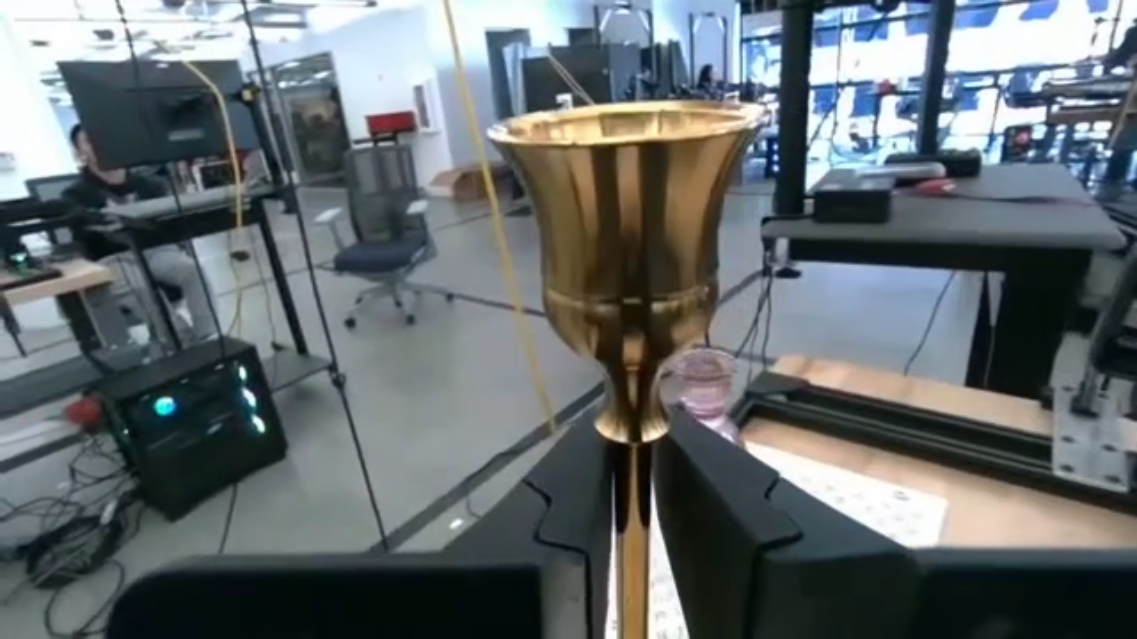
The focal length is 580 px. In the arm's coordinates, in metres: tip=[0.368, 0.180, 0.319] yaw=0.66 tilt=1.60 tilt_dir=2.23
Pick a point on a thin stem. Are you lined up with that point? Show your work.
Thin stem: at (626, 506)
Going straight down, the gripper lands at: (625, 425)
Error right in the image ≈ -0.001 m
Error up in the image ≈ -0.017 m
Image right, in the arm's axes = (cos(yaw), sin(yaw)) = (cos(0.66), sin(0.66)) = (0.790, 0.613)
Image up, in the arm's axes = (-sin(yaw), cos(yaw)) = (-0.613, 0.790)
Move = error right * image right + error up * image up = -0.001 * (0.790, 0.613) + (-0.017) * (-0.613, 0.790) = (0.010, -0.014) m
Target = tip + move = (0.368, 0.180) + (0.010, -0.014) = (0.378, 0.166) m
Distance to move = sqrt(0.010^2 + (-0.014)^2) = 0.017 m
Lined up (within 0.02 m)? 0.017 < 0.02, so yes
